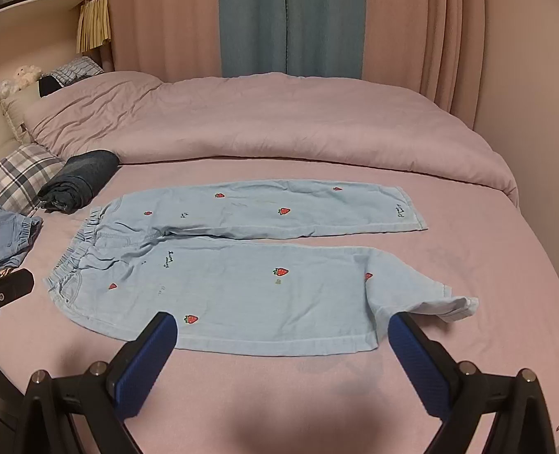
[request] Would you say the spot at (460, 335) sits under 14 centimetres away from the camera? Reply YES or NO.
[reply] NO
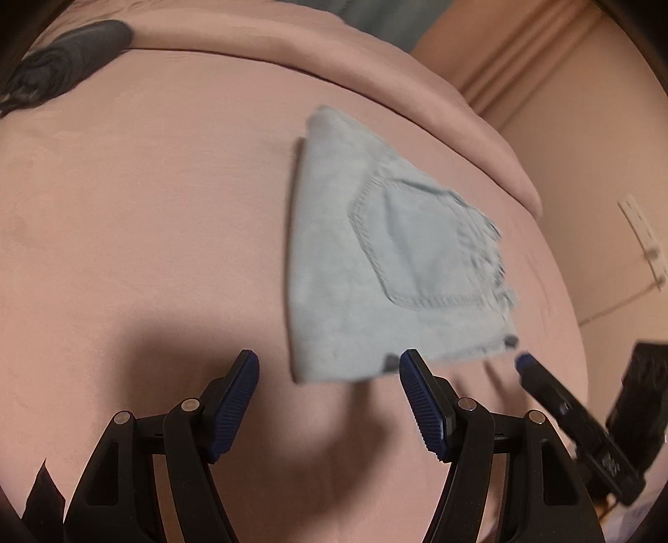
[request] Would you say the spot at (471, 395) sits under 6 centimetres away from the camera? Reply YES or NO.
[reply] NO
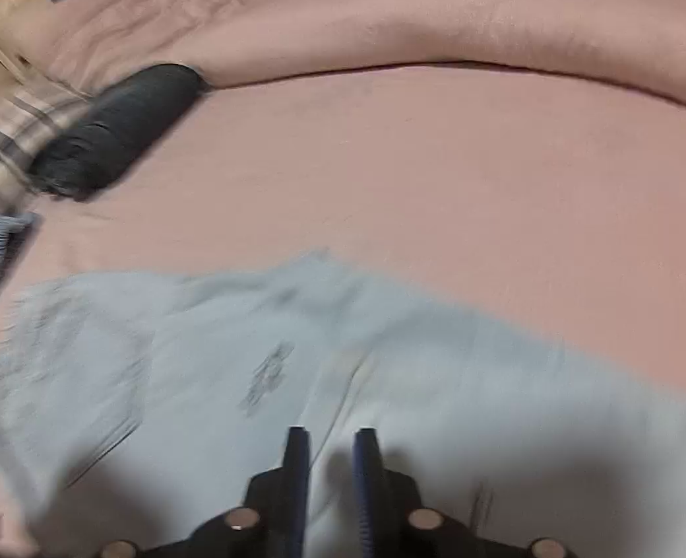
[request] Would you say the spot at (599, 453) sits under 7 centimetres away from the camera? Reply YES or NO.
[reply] NO
